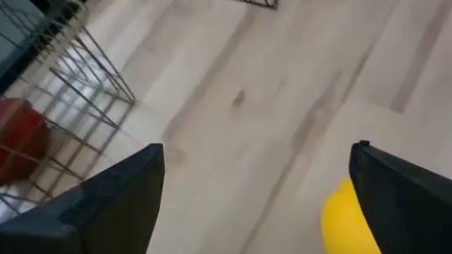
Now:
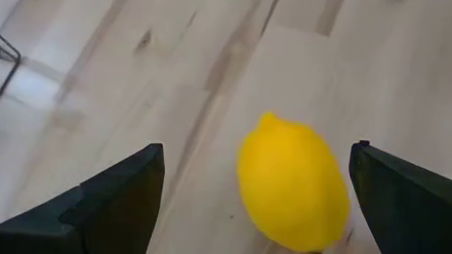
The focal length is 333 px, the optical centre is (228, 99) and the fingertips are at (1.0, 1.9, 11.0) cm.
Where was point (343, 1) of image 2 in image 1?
[416, 84]
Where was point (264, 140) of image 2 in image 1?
[347, 200]
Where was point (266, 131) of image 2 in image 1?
[349, 194]
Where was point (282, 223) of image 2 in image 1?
out of view
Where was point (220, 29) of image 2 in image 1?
[305, 96]
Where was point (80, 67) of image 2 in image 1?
[183, 115]
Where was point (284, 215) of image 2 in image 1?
out of view
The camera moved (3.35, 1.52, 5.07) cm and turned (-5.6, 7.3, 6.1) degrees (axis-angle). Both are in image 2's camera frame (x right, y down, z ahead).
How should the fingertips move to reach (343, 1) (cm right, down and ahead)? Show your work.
Same point in image 1: (416, 84)
Lens distortion: small
With the camera's turn undone = (416, 84) rotated by (5.6, -7.3, -6.1) degrees = (361, 36)
Parallax in y = 36 - 1 = 35 px
Pixels from centre = 36 - 99 = -63 px
Depth = (focal length × move down - pixels from centre × move ahead) / parallax = (333 × 1.52 - (-63) × 5.07) / 35 = (506.16 - (-319.41)) / 35 = 825.57 / 35 = 23.6 cm
Right of the camera = (x - centre x) × depth / focal length = (343 - 228) × 23.6 / 333 = 8.2 cm
Down from the camera = (y - centre y) × depth / focal length = (1 - 99) × 23.6 / 333 = -6.9 cm
Offset = (right, down, depth) - fingertips = (8.2, -6.9, 23.6) - (1.0, 1.9, 11.0) = (7.2, -8.8, 12.6) cm
Between the fingers? no
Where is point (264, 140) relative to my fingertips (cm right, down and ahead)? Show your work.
Same point in image 1: (347, 200)
Lens distortion: small
With the camera's turn undone = (347, 200) rotated by (5.6, -7.3, -6.1) degrees = (307, 152)
Parallax in x = 307 - 264 = 43 px
Pixels from centre = 307 - 228 = 79 px
Depth = (focal length × move right - pixels from centre × move ahead) / parallax = (333 × 3.35 - 79 × 5.07) / 43 = (1115.55 - 400.53) / 43 = 715.02 / 43 = 16.6 cm
Right of the camera = (x - centre x) × depth / focal length = (264 - 228) × 16.6 / 333 = 1.8 cm
Down from the camera = (y - centre y) × depth / focal length = (140 - 99) × 16.6 / 333 = 2.0 cm
Offset = (right, down, depth) - fingertips = (1.8, 2.0, 16.6) - (1.0, 1.9, 11.0) = (0.8, 0.1, 5.6) cm
Between the fingers? no
